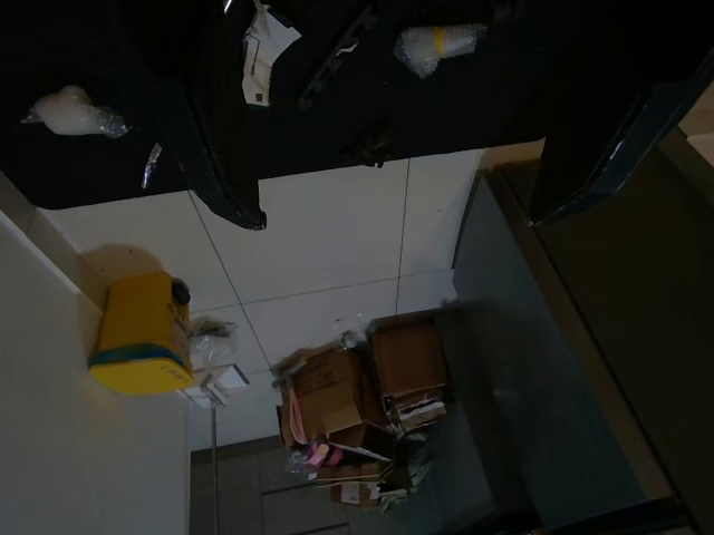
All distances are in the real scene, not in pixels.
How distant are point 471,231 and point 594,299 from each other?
0.410 m

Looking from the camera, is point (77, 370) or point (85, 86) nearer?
point (85, 86)

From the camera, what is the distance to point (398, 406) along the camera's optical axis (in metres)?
1.596

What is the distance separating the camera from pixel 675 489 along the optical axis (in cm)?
68.7

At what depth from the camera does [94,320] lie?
1151 millimetres

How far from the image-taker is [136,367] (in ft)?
3.564

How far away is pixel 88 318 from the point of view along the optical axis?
1132 mm

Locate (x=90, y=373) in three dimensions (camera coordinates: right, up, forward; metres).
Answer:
(-0.656, -0.257, 1.091)

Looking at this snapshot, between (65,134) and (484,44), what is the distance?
0.795 m

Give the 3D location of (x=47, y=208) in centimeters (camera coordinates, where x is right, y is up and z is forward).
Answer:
(-68.5, 13.6, 98.0)

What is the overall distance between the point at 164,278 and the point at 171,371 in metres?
0.266

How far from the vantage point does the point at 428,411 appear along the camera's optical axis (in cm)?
159.3

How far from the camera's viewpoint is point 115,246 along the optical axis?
3.686ft

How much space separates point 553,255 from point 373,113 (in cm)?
49.1

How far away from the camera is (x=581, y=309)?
0.877m

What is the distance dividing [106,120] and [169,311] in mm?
559

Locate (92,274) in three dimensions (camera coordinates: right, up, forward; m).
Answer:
(-0.696, -0.012, 1.167)

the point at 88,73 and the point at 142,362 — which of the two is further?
the point at 142,362

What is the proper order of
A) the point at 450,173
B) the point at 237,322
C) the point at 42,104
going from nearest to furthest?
the point at 42,104 < the point at 450,173 < the point at 237,322

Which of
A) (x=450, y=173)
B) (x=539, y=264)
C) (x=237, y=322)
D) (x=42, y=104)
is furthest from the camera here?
(x=237, y=322)

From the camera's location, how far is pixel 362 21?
0.766 metres

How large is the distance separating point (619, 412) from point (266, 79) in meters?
0.855

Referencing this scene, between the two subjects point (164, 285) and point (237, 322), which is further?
point (237, 322)
